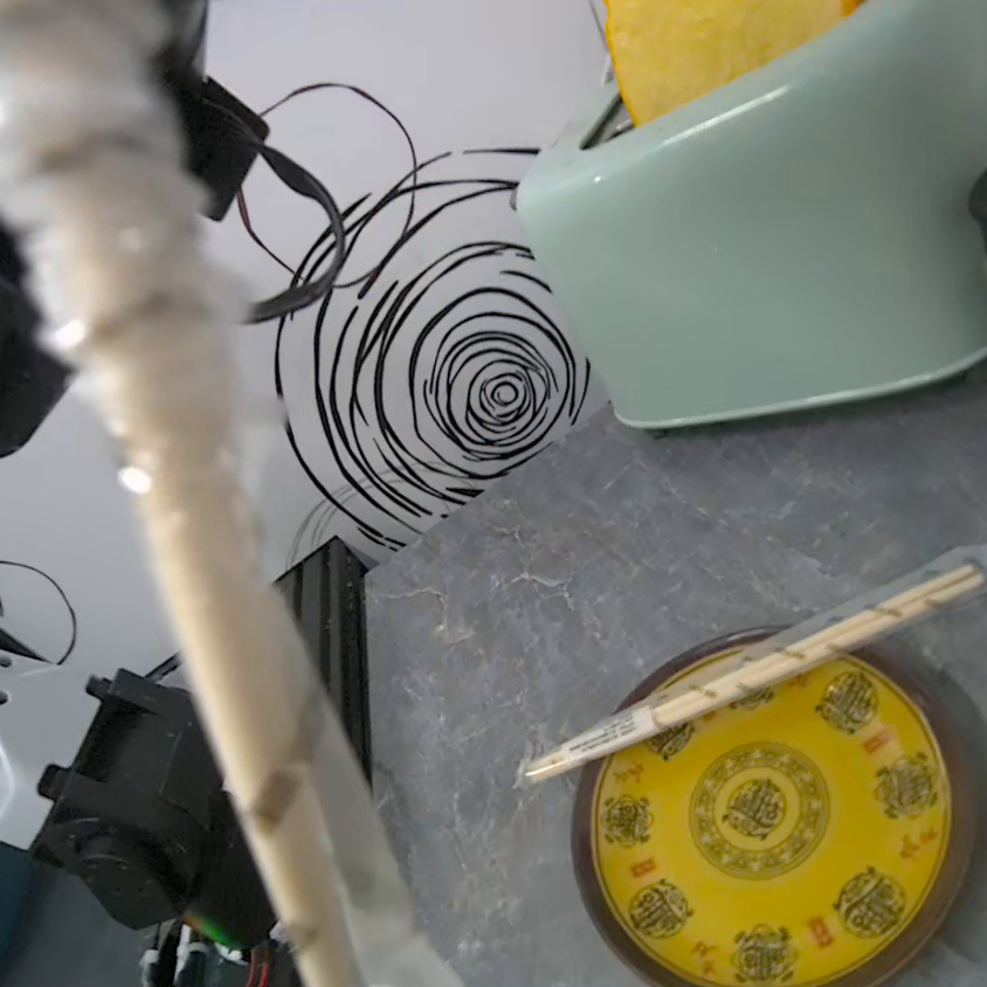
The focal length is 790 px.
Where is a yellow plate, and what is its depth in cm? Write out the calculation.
Pixel: (775, 836)
Endpoints: (601, 932), (965, 774)
Apparent size = sqrt((965 - 601)^2 + (932 - 774)^2) = 397 px
Real size: about 13.9 cm
Distance = focal length * real size / apparent size = 790 * 13.9 / 397 = 27.7 cm
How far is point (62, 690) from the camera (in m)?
0.349
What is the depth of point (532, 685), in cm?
43.3
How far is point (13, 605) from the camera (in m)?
0.677
